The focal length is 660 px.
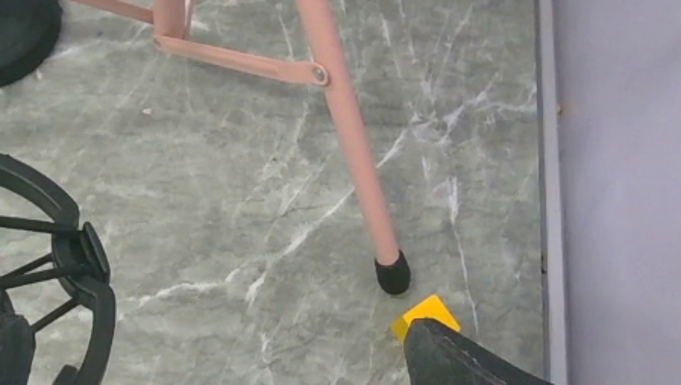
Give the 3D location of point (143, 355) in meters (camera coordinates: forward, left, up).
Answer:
(0.360, 0.113, -0.093)

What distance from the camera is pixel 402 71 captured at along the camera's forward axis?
1.580 ft

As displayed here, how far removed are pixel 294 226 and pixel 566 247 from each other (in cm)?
19.7

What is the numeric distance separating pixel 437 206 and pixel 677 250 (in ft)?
0.440

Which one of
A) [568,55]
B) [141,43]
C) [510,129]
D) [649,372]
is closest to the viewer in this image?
[649,372]

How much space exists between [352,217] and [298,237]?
0.126ft

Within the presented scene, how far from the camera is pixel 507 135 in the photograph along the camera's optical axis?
47.8 centimetres

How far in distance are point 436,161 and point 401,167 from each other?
0.025m

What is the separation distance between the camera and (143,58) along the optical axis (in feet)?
1.450

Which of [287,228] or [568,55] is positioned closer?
[287,228]

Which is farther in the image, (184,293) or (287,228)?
(287,228)

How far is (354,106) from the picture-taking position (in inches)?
12.65

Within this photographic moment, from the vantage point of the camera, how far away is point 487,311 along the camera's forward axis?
41.9 cm

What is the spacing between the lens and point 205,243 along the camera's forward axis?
1.302 feet

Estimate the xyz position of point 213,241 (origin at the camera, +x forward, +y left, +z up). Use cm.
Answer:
(39.8, 7.9, -3.0)

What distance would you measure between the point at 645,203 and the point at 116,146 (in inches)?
12.68

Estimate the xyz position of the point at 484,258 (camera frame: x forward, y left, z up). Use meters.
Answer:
(0.434, -0.089, -0.043)

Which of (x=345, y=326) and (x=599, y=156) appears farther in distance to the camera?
(x=599, y=156)

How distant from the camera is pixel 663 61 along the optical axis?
16.85 inches

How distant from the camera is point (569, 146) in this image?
0.507 m

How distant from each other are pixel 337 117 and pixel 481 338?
175 millimetres

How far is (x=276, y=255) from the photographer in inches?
15.91

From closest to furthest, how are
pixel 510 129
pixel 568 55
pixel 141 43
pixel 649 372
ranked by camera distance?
pixel 649 372
pixel 141 43
pixel 510 129
pixel 568 55
